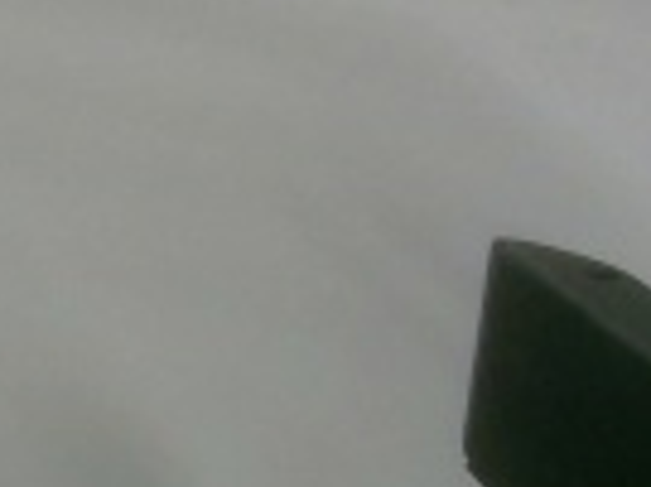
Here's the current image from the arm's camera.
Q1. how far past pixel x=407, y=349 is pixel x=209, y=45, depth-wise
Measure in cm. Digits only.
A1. 3.4

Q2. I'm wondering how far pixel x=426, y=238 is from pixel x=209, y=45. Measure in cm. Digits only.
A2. 6.8

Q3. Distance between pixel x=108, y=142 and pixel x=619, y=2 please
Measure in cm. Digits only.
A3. 14.2

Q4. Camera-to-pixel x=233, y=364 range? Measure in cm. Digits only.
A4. 20.3

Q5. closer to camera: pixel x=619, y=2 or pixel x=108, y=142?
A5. pixel x=108, y=142

